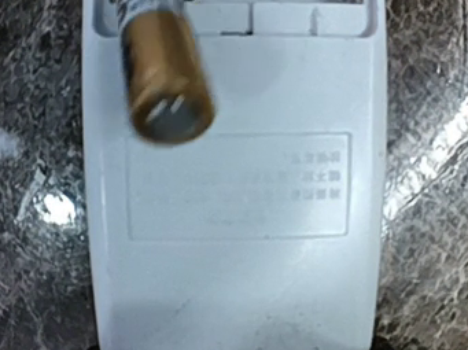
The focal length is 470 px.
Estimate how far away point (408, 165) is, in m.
0.10
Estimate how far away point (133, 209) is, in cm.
7.7
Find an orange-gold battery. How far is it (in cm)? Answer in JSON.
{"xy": [166, 88], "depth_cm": 5.4}
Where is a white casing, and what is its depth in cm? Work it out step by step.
Position in the image: (234, 239)
Endpoints: (85, 155), (383, 155)
Apparent size = 383 - 85 = 298 px
True size ≈ 5.1 cm
Depth = focal length * true size / apparent size = 470 * 5.1 / 298 = 8.0 cm
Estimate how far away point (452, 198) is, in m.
0.10
